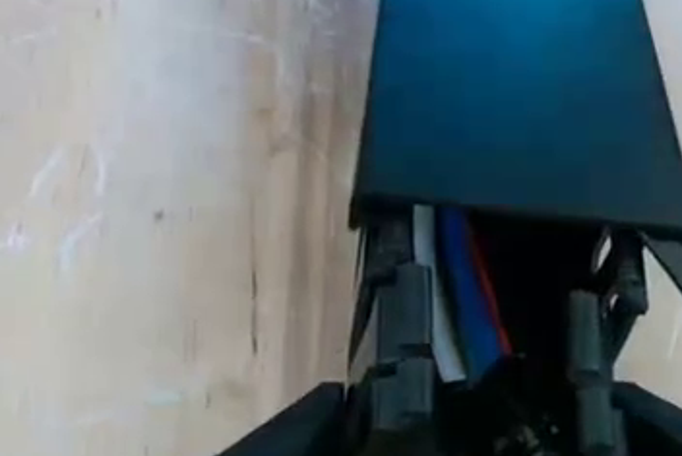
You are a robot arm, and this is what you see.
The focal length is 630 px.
<question>To point the jaws dead-on at the flat lid near (520, 72), how much should they move horizontally and vertically in the gripper frame in meters?</question>
<answer>right: 0.010 / up: 0.057</answer>
<question>Along the approach axis, how far is the flat lid near (520, 72) ahead of the jaws in meters?</question>
<answer>0.025</answer>
